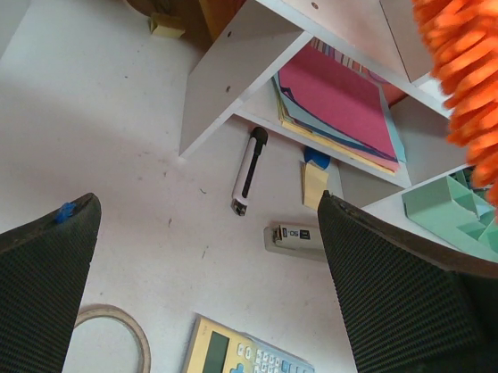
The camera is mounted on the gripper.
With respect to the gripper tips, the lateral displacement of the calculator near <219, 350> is 8 millimeters to the right.
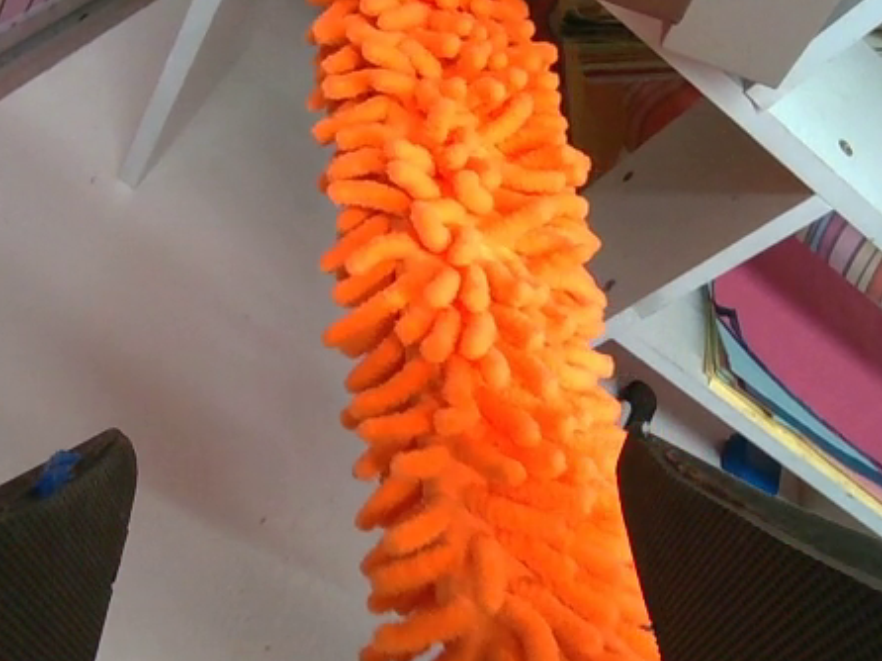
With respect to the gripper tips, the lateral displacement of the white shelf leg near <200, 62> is 85 millimeters to the left.
